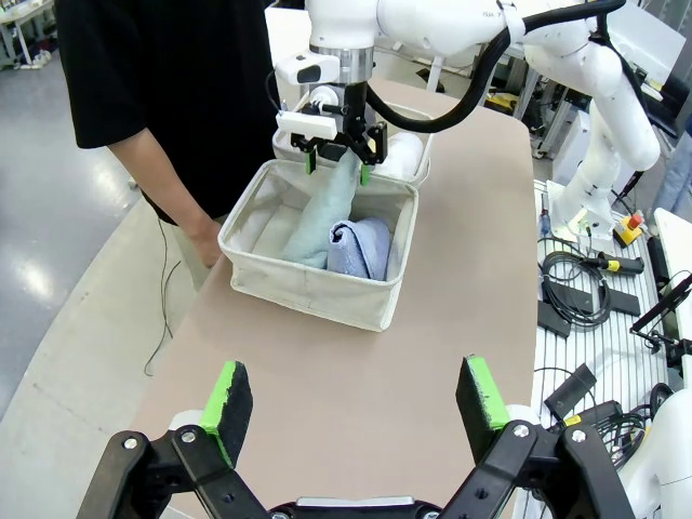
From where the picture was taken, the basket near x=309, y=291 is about 23.2 inches away.
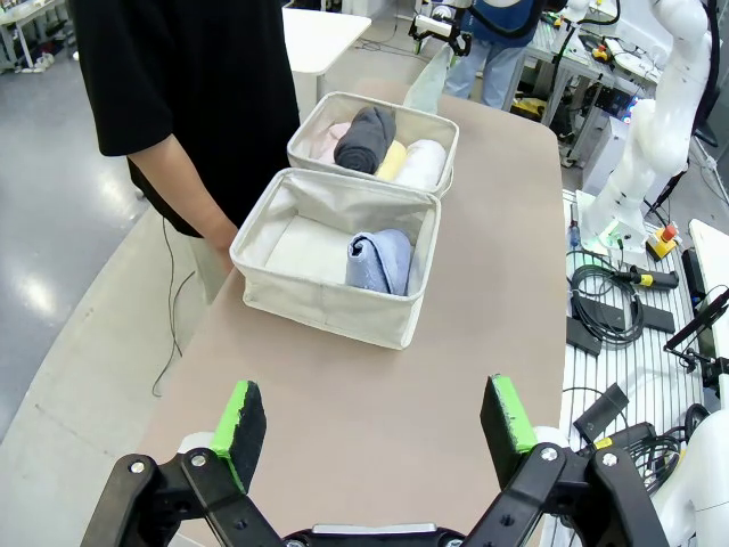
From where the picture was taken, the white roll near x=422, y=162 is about 29.5 inches away.
